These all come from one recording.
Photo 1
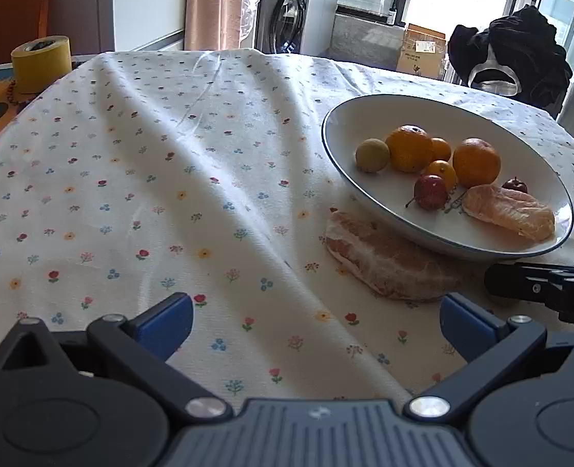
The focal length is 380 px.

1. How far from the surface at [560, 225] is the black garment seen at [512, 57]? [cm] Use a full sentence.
The real-world distance between the black garment seen at [512, 57] and the surface at [560, 225] is approximately 107.4 centimeters.
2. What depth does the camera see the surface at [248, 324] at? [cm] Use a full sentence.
In this image, the depth of the surface at [248, 324] is roughly 19.0 centimeters.
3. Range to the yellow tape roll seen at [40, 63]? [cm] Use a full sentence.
Along the camera's viewing axis, the yellow tape roll seen at [40, 63] is 34.8 centimeters out.
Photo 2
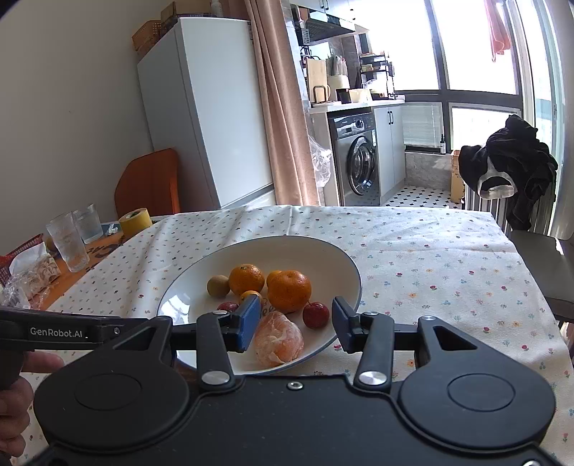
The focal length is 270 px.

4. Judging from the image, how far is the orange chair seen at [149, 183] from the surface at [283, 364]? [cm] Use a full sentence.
The vector from the orange chair seen at [149, 183] to the surface at [283, 364] has a length of 120.9 centimeters.
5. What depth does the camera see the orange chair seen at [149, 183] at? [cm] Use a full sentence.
In this image, the depth of the orange chair seen at [149, 183] is roughly 111.7 centimeters.
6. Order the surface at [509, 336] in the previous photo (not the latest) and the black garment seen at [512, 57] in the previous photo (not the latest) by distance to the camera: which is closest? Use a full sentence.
Looking at the surface at [509, 336] in the previous photo (not the latest) and the black garment seen at [512, 57] in the previous photo (not the latest), the camera sits closer to the surface at [509, 336] in the previous photo (not the latest).
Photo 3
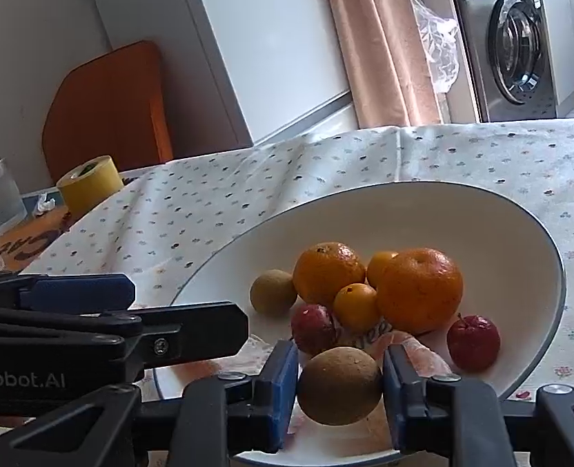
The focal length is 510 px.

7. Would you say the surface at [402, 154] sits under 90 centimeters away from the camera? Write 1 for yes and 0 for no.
1
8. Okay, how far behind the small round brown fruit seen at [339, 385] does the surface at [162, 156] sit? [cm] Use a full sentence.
The extra depth of the surface at [162, 156] over the small round brown fruit seen at [339, 385] is 99.8 centimeters.
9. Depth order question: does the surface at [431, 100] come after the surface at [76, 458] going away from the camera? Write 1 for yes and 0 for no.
1
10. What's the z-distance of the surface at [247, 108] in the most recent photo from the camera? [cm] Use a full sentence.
Looking through the camera, the surface at [247, 108] in the most recent photo is about 109.0 centimeters away.
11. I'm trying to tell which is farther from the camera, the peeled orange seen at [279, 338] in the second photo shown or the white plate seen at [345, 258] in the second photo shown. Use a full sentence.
Of the peeled orange seen at [279, 338] in the second photo shown and the white plate seen at [345, 258] in the second photo shown, the one farther from the camera is the white plate.
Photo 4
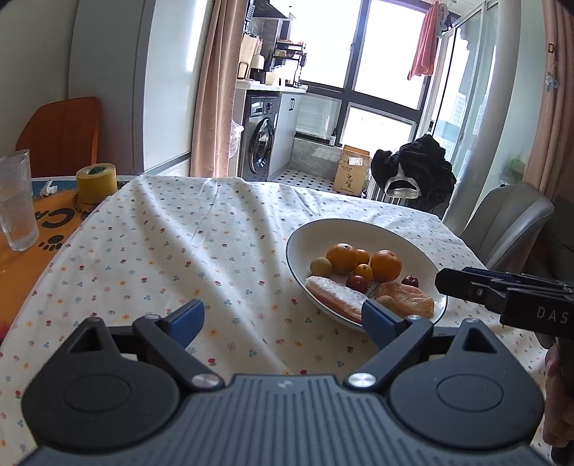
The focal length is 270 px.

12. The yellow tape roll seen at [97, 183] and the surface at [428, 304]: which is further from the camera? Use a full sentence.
Of the yellow tape roll seen at [97, 183] and the surface at [428, 304], the one with the larger depth is the yellow tape roll seen at [97, 183].
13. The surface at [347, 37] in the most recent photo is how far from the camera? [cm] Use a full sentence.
Relative to the camera, the surface at [347, 37] in the most recent photo sits at a depth of 215.7 centimeters.
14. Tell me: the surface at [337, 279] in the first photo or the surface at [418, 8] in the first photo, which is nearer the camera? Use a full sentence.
Of the surface at [337, 279] in the first photo and the surface at [418, 8] in the first photo, the one in front from the camera's view is the surface at [337, 279] in the first photo.
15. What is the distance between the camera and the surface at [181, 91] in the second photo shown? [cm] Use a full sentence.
The range from the camera to the surface at [181, 91] in the second photo shown is 91.2 centimeters.
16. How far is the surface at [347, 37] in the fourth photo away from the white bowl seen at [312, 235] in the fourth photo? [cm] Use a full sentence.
Going straight from the surface at [347, 37] in the fourth photo to the white bowl seen at [312, 235] in the fourth photo covers 285.4 centimeters.
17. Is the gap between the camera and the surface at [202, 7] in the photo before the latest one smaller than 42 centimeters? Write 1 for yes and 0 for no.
0
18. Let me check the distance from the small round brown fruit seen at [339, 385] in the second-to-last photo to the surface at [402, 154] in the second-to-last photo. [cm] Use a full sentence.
The estimated distance from the surface at [402, 154] in the second-to-last photo to the small round brown fruit seen at [339, 385] in the second-to-last photo is 36.3 centimeters.
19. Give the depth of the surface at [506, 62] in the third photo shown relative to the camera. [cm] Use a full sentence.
The surface at [506, 62] in the third photo shown is at a depth of 165.4 centimeters.
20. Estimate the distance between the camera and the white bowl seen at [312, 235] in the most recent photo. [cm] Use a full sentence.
As far as I can tell, the white bowl seen at [312, 235] in the most recent photo is 35.0 centimeters from the camera.
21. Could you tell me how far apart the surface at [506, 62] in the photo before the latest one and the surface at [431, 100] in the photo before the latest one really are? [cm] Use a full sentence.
In the real scene, the surface at [506, 62] in the photo before the latest one and the surface at [431, 100] in the photo before the latest one are separated by 56.5 centimeters, point to point.
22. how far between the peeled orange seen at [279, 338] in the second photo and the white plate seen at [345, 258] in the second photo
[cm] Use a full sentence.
A string stretched from the peeled orange seen at [279, 338] in the second photo to the white plate seen at [345, 258] in the second photo would measure 12.0 centimeters.
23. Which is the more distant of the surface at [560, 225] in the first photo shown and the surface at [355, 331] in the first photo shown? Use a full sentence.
Of the pair the surface at [560, 225] in the first photo shown and the surface at [355, 331] in the first photo shown, the one farther out is the surface at [560, 225] in the first photo shown.
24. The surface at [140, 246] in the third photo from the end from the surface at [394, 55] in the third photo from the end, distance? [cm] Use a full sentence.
distance from the surface at [140, 246] in the third photo from the end to the surface at [394, 55] in the third photo from the end is roughly 287.9 centimeters
